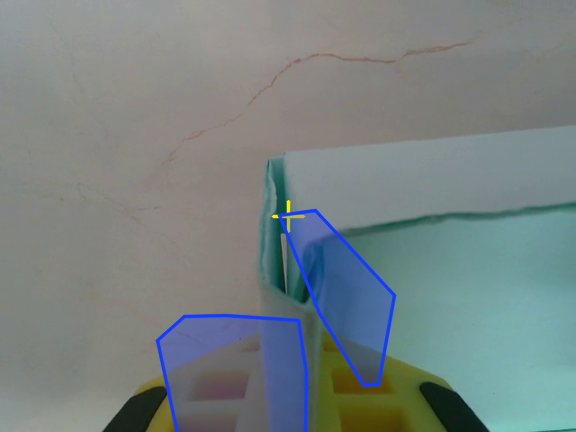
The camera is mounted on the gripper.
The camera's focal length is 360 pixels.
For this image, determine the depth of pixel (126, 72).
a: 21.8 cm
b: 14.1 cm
b
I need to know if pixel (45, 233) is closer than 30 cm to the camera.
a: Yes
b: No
a
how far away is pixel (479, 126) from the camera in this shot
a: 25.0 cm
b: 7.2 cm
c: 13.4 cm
c
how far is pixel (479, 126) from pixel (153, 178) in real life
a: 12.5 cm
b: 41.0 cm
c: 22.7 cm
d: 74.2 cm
a
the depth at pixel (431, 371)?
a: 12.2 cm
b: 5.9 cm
a
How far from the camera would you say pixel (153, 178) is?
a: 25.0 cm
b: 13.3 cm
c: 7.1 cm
b
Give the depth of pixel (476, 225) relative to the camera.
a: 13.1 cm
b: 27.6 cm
a
